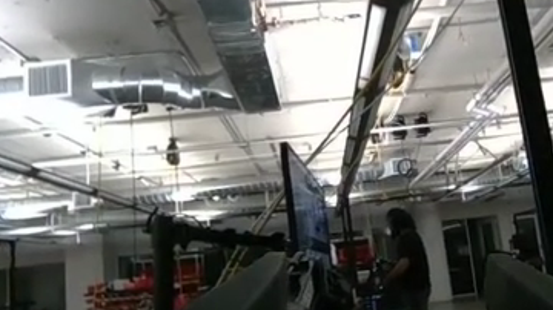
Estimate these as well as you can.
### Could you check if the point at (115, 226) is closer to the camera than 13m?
Yes

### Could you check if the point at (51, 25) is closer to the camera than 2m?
No

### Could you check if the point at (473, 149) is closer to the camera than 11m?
Yes

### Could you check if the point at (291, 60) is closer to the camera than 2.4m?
No

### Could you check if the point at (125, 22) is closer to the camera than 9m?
Yes

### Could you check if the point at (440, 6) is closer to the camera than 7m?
Yes

